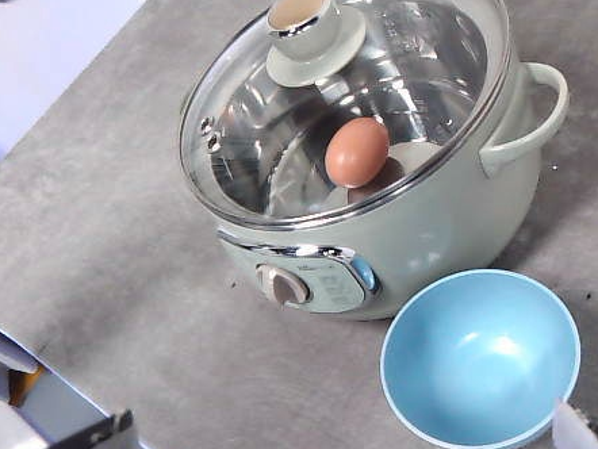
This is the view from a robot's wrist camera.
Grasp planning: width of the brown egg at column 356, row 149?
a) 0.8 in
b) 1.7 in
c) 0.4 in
b
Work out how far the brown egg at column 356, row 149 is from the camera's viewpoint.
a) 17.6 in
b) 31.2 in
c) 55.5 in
a
